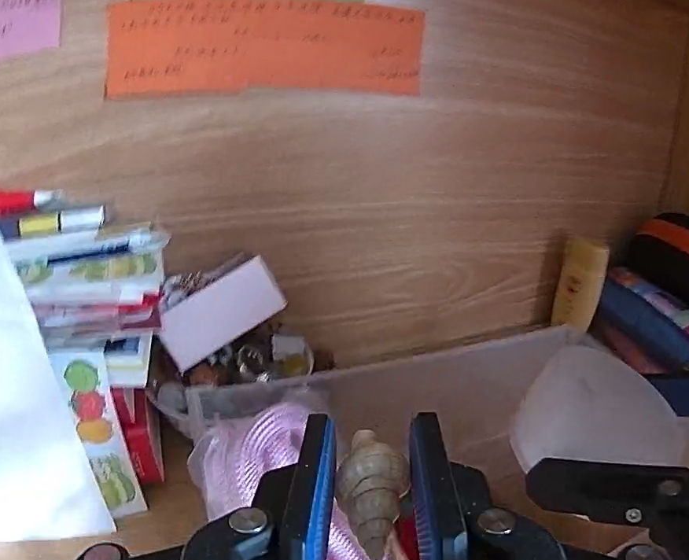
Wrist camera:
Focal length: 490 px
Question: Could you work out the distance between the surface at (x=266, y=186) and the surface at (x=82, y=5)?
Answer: 0.175 metres.

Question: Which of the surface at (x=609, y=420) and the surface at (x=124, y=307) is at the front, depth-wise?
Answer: The surface at (x=609, y=420).

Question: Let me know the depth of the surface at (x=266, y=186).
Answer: 0.320 metres.

